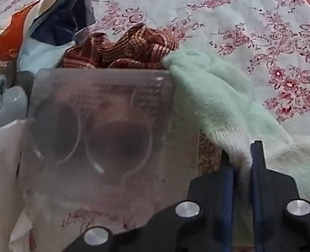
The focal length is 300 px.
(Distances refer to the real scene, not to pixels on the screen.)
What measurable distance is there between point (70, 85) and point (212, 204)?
8.7cm

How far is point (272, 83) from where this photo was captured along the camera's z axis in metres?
0.166

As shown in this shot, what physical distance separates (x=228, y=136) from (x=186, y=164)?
2.3 cm

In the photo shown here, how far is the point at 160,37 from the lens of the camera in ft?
0.575

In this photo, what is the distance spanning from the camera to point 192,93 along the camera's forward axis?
116 mm

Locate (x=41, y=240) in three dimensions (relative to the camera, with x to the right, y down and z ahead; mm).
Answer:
(-71, 68, 157)

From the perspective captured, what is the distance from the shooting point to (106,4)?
287 millimetres

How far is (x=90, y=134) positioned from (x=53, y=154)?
23 millimetres

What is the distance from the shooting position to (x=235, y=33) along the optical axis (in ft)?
0.662

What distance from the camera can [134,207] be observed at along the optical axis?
12.3 cm

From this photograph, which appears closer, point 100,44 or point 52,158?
point 52,158

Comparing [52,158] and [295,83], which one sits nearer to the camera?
[52,158]

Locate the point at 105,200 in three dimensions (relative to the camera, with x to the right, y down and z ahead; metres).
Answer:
(-0.023, 0.033, 0.126)

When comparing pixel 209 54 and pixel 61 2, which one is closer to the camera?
pixel 209 54

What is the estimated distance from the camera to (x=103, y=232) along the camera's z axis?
0.076 meters

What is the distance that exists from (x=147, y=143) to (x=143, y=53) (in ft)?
0.228

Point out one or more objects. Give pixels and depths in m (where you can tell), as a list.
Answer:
- pale green sock (244, 104): 0.122 m
- clear plastic tray (95, 122)

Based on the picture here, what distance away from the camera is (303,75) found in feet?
0.531
